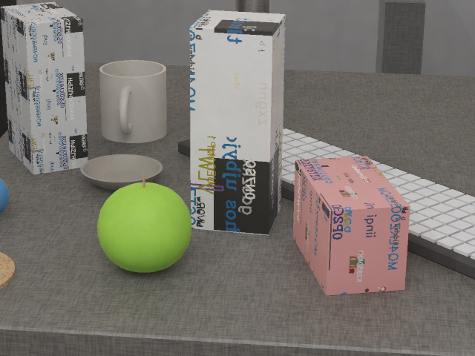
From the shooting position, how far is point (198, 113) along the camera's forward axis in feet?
3.426

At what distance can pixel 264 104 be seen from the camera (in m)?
1.028

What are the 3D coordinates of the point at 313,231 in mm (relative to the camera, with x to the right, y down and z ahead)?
(66, 46, 987)

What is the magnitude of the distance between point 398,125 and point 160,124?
0.291m

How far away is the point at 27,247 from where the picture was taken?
1.044 metres

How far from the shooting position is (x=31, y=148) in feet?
3.967

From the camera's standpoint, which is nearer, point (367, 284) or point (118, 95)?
point (367, 284)

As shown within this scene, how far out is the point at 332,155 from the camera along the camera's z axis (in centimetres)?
123.6

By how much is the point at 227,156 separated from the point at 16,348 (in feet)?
0.886

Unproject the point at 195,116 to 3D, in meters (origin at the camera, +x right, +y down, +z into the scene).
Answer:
(-0.038, -0.057, 1.045)

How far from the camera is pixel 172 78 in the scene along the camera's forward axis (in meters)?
1.576

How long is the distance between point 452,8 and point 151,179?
3.005m

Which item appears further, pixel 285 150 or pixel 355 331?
pixel 285 150

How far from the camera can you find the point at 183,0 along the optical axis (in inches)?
163.78

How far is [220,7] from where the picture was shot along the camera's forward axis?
4.144m

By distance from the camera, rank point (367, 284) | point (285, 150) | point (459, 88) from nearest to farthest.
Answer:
point (367, 284)
point (285, 150)
point (459, 88)

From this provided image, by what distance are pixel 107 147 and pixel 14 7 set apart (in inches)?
7.46
